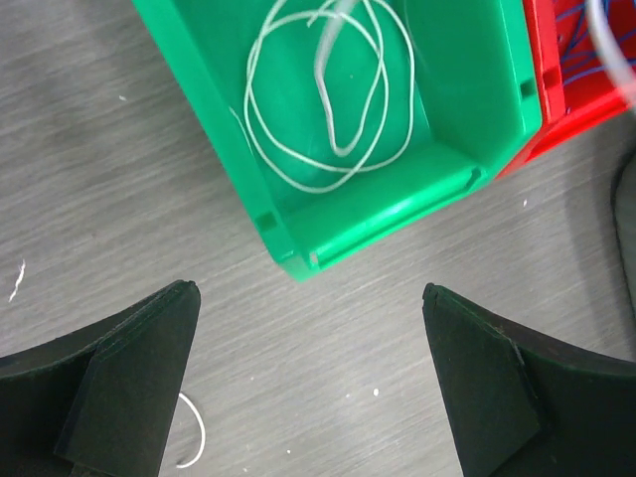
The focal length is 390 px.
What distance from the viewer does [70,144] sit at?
0.19 metres

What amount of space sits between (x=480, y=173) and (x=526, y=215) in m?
0.10

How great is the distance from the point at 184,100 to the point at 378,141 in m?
0.10

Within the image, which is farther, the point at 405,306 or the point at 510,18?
the point at 405,306

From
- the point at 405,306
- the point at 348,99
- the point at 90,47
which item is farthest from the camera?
the point at 405,306

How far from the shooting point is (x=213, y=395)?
261 millimetres

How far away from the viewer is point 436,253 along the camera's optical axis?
0.26m

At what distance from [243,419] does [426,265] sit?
16.8 centimetres

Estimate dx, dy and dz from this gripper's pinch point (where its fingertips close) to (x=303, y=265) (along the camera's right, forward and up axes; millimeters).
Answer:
(-3, 23, 7)

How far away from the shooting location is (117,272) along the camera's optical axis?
21.5 centimetres

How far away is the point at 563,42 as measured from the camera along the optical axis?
0.22m

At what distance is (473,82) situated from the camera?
167 mm

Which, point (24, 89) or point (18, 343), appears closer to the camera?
point (24, 89)

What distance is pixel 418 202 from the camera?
0.19m

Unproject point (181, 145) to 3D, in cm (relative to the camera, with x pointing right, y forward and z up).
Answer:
(-7.0, 19.9, 4.9)

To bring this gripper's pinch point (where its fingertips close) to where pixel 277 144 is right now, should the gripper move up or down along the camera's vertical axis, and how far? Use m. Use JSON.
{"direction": "up", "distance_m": 0.069}

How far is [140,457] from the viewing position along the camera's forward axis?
0.10m

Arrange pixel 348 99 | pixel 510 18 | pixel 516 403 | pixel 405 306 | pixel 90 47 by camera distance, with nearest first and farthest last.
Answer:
pixel 516 403 → pixel 510 18 → pixel 90 47 → pixel 348 99 → pixel 405 306

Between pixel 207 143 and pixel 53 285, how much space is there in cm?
11.4

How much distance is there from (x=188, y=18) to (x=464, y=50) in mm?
123

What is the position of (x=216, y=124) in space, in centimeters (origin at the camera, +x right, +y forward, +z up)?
(-3.3, 12.5, 3.7)

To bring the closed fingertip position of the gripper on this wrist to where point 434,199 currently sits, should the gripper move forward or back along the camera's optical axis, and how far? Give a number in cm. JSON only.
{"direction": "forward", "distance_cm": 5.1}

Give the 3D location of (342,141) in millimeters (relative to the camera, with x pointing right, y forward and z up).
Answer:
(13, 215, 55)

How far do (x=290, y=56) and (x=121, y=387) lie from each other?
167 millimetres

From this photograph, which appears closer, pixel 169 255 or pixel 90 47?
pixel 90 47

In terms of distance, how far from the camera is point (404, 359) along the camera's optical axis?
11.41 inches

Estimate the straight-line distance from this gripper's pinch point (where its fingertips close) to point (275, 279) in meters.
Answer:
0.09
